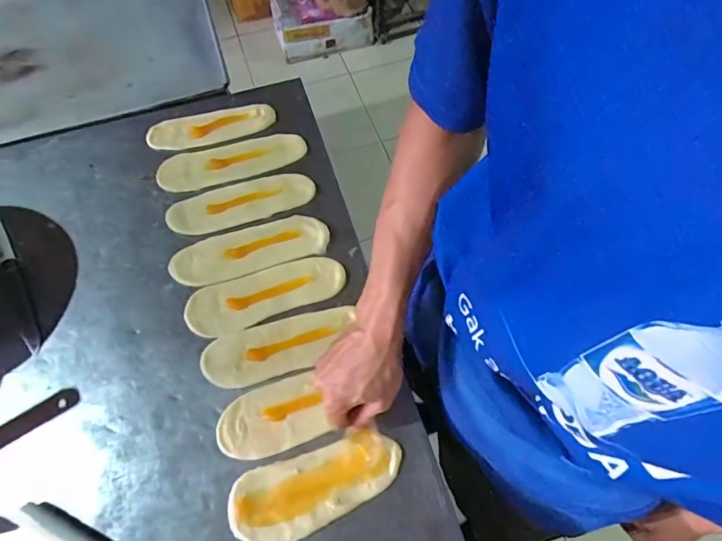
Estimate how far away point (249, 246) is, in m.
0.581
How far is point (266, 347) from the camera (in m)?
0.530
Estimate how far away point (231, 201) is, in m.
0.614
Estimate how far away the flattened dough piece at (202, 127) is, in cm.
67.0
